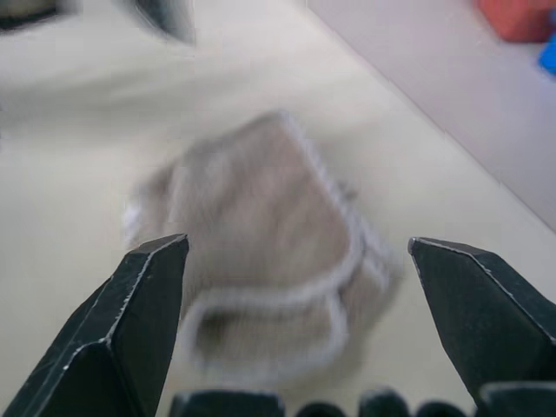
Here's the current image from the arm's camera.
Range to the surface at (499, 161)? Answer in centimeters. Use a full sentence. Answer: In this image, the depth of the surface at (499, 161) is roughly 28.5 cm.
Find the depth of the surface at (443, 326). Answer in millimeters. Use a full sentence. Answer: Seen from the camera, the surface at (443, 326) lies at a depth of 86 mm.
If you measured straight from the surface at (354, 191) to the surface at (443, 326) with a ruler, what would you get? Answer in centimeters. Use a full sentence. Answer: distance from the surface at (354, 191) to the surface at (443, 326) is roughly 16.6 cm
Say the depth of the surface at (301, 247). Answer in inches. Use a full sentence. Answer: The surface at (301, 247) has a depth from the camera of 8.5 in.
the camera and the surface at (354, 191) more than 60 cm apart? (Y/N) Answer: N.
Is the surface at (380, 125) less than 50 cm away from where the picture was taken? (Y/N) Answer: Y.
